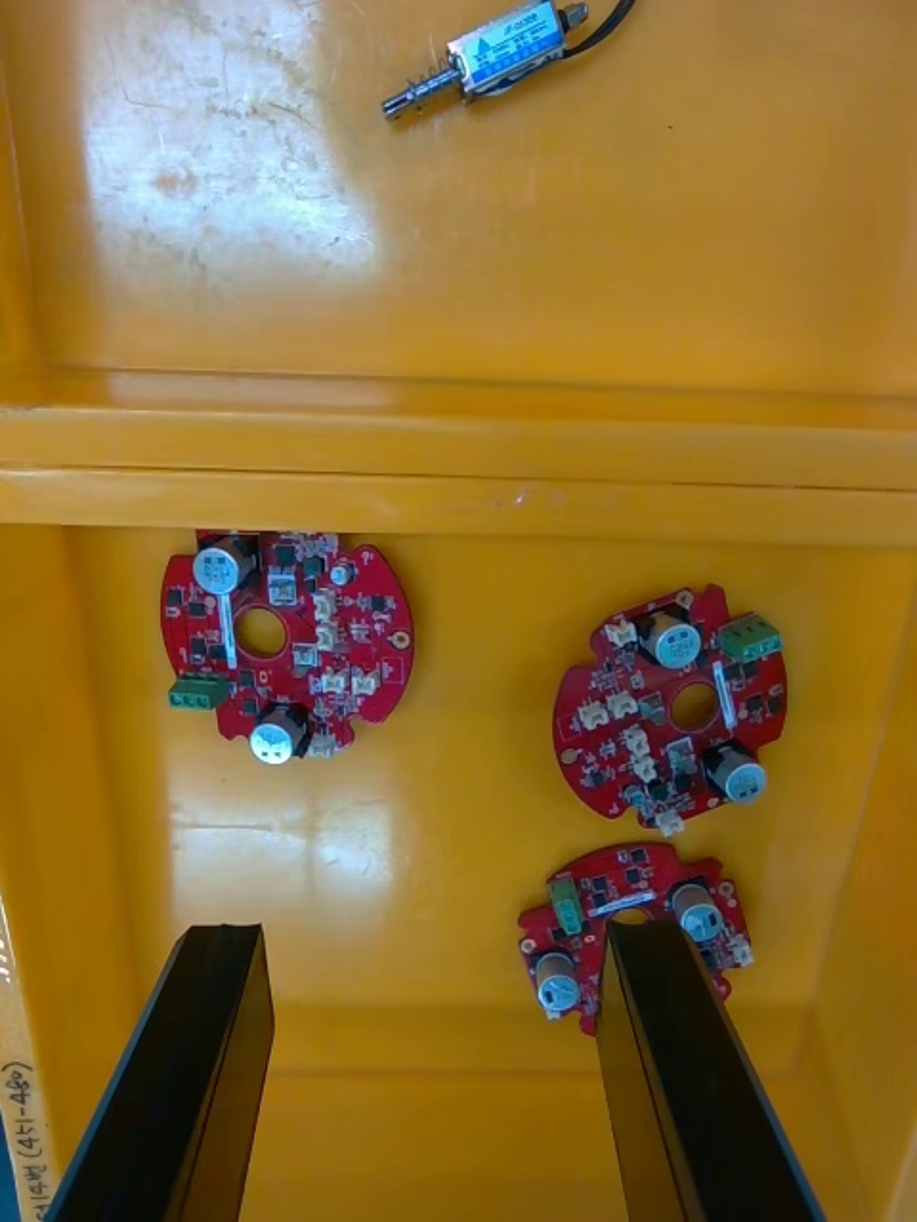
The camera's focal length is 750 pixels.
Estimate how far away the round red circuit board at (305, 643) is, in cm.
27.2
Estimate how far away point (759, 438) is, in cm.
18.6
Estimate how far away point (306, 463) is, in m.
0.19
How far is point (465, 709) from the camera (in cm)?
28.0
